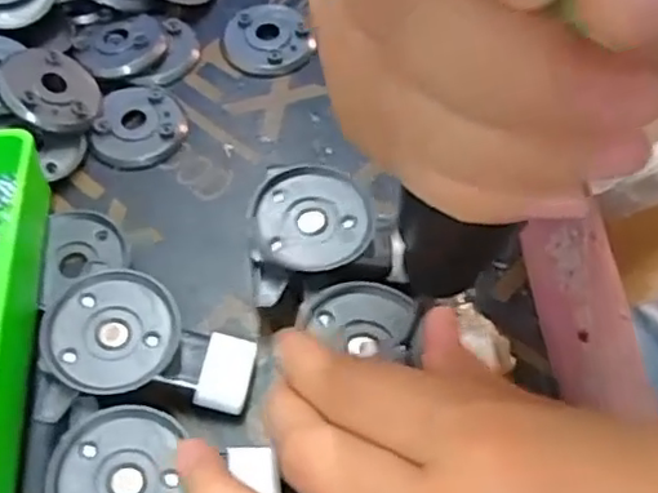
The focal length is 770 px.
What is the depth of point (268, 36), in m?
0.341
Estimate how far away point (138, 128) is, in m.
0.317
